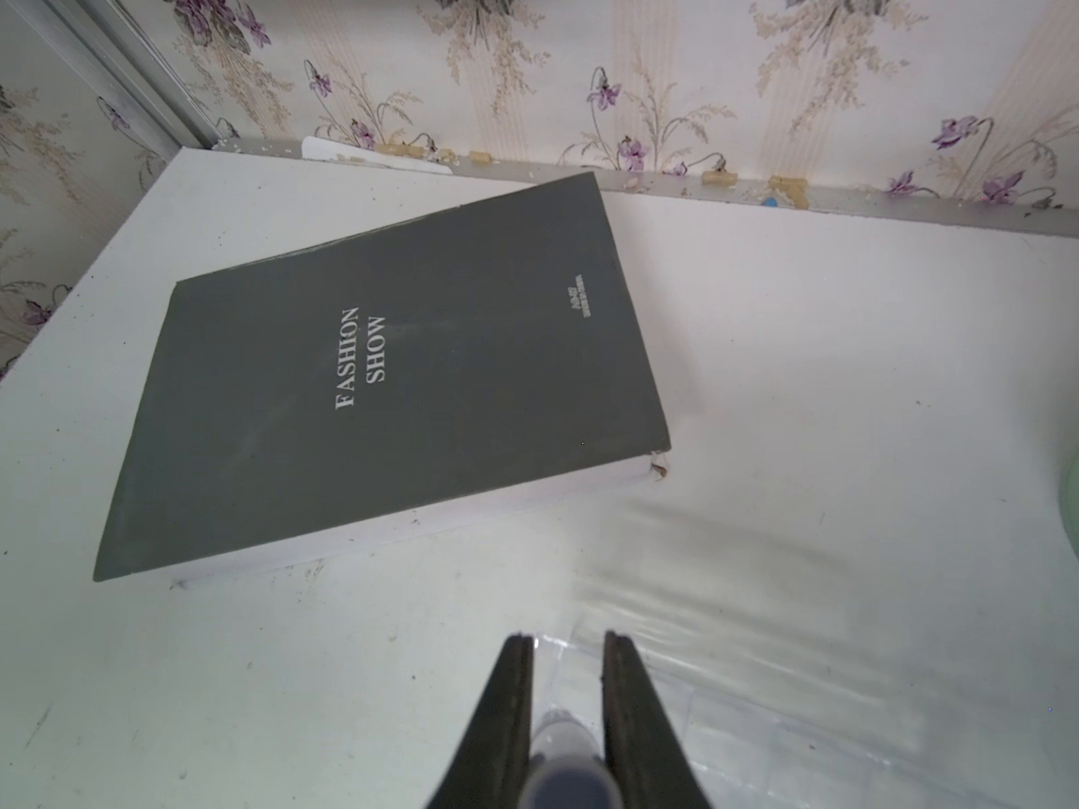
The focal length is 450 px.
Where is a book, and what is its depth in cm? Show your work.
Location: (401, 380)
Edges: (125, 455), (635, 319)
Apparent size = √((635 − 125)² + (455 − 319)²) = 528 px
True size ≈ 26.9 cm
Distance = focal length × true size / apparent size = 450 × 26.9 / 528 = 22.9 cm
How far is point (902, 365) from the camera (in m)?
0.241
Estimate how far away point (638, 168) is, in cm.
35.1
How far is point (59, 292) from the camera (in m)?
0.382
